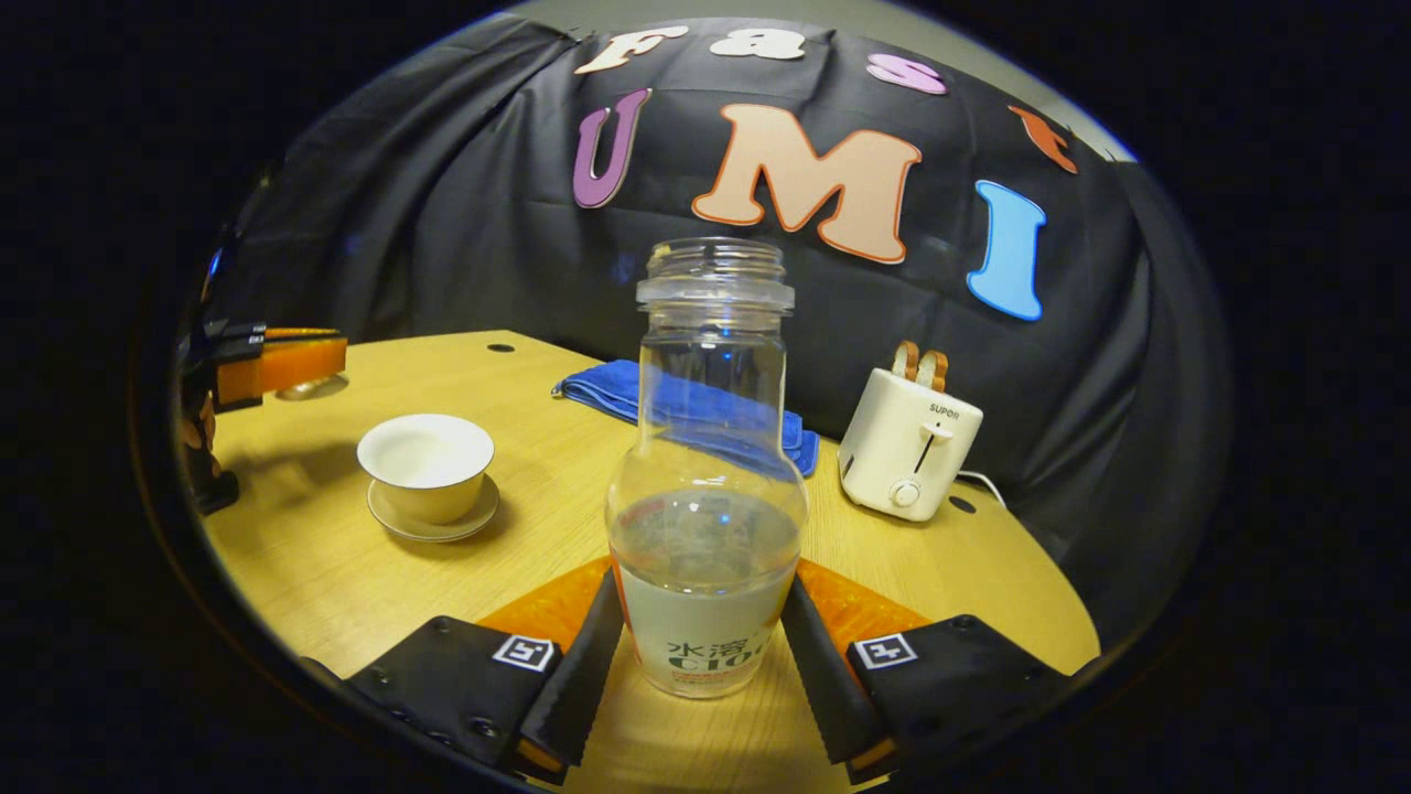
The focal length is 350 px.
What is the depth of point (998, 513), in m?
0.410
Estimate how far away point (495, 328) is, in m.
0.735
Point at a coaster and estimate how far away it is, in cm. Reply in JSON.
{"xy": [438, 533], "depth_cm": 15.4}
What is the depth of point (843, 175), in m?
0.444
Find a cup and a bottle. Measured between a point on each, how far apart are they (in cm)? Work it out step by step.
Cup: pixel (428, 450), depth: about 18.8 cm
Bottle: pixel (708, 497), depth: about 8.8 cm
Difference across the image: about 19.6 cm
Depth difference = 18.8 - 8.8 = 10.0 cm
Straight-line distance = sqrt(difference across the image^2 + depth difference^2) = sqrt(19.6^2 + 10.0^2) = 22.0 cm
